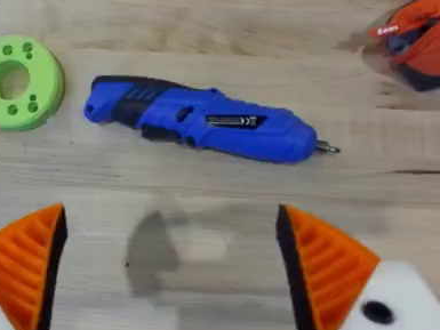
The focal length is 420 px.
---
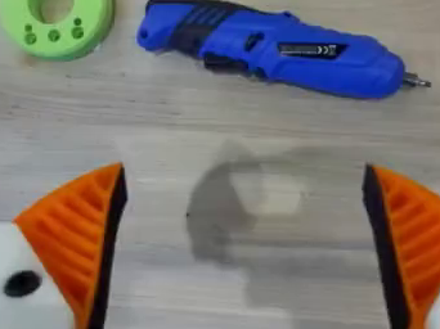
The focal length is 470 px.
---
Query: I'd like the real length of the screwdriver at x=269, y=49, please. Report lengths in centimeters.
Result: Roughly 21.8cm
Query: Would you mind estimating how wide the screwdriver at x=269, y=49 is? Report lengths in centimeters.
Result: Roughly 5.2cm
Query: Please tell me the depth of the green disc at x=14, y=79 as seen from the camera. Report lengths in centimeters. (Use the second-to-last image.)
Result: Roughly 40.4cm
